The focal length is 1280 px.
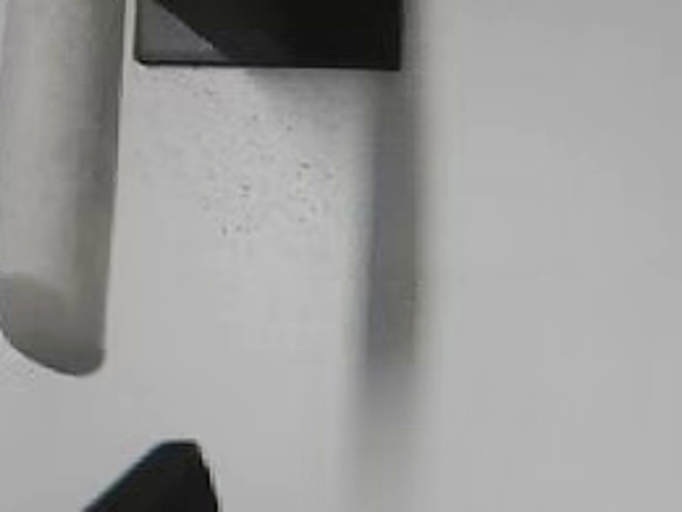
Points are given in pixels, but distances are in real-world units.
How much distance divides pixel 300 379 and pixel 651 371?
103 millimetres

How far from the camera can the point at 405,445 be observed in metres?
0.375

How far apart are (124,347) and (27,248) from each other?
158mm

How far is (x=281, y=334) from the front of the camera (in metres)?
0.385

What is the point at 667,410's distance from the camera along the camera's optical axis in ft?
1.179

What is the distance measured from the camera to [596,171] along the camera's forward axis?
1.209 feet

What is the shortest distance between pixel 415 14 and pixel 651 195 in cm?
8.8

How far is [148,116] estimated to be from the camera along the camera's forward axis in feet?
1.308

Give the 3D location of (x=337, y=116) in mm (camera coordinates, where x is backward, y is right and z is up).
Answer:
(-386, -1, 41)

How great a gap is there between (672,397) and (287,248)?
0.121 metres

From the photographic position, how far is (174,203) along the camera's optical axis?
39.5cm

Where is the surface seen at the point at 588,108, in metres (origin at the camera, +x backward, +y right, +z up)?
(-0.370, 0.072, 0.043)

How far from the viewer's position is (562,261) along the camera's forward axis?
369 millimetres

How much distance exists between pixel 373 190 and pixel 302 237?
0.082ft

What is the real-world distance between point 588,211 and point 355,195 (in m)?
0.069

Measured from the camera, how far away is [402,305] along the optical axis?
37.8cm

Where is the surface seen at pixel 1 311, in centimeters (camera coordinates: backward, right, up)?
(-24.5, -6.0, -1.0)

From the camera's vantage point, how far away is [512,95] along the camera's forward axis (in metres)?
0.375
